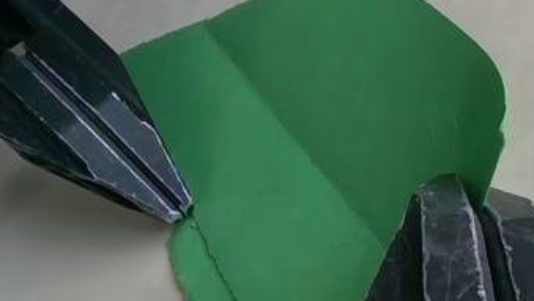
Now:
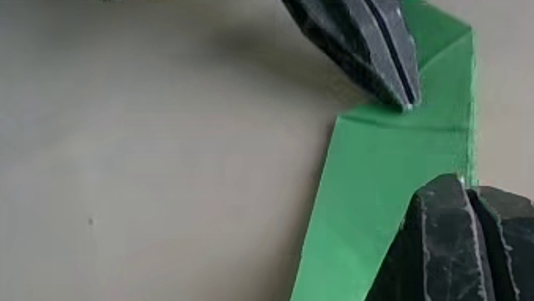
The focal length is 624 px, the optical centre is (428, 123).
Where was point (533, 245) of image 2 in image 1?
on the gripper
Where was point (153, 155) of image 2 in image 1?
[13, 296]
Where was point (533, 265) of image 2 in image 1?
on the gripper
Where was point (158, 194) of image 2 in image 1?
out of view
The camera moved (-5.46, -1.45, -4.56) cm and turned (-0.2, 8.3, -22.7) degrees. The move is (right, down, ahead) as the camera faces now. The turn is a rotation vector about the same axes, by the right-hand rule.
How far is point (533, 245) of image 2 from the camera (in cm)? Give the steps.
In image 1: it moves with the camera, so can't triangulate
Estimated depth ≈ 7.4 cm
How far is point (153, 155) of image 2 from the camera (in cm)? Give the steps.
In image 1: (13, 296)
Lens distortion: too large to triangulate
Estimated depth ≈ 18.6 cm
